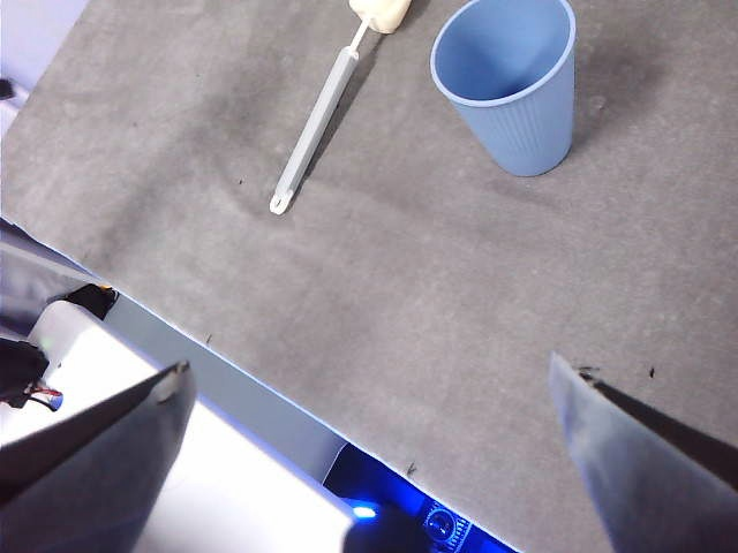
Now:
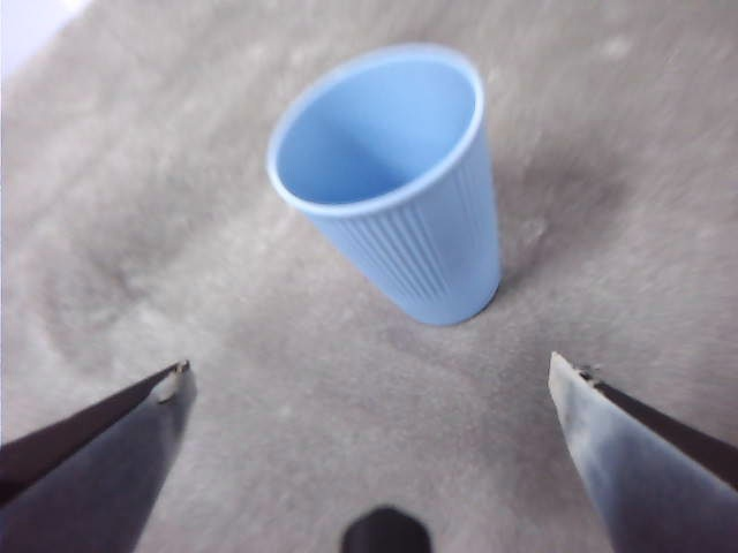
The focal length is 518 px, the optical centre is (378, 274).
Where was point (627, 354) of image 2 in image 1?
[655, 185]
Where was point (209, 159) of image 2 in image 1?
[326, 57]
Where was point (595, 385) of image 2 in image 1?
on the gripper
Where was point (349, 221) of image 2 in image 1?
[492, 112]
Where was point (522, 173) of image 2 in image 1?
[587, 60]
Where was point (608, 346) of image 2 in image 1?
[643, 181]
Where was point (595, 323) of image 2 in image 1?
[636, 166]
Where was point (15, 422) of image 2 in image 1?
[229, 260]
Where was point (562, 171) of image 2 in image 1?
[617, 57]
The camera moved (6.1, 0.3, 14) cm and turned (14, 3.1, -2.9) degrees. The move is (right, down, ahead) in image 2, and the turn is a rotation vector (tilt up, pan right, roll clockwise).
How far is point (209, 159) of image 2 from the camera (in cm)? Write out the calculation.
In image 1: (326, 57)
Lens distortion: small
With the camera's turn undone = (326, 57) rotated by (-14, -3.1, 2.9) degrees = (309, 191)
Shift in x = 309 − 209 = 100 px
Pixels from centre = 309 − 378 = -69 px
Depth = (focal length × move right − pixels from centre × move ahead) ÷ shift = (518 × 6.1 − (-69) × 14) ÷ 100 = (3159.8 − (-966)) ÷ 100 = 4125.8 ÷ 100 = 41.3 cm
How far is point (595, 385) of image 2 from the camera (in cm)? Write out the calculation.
In image 1: it moves with the camera, so can't triangulate
Depth by eye ≈ 11.7 cm
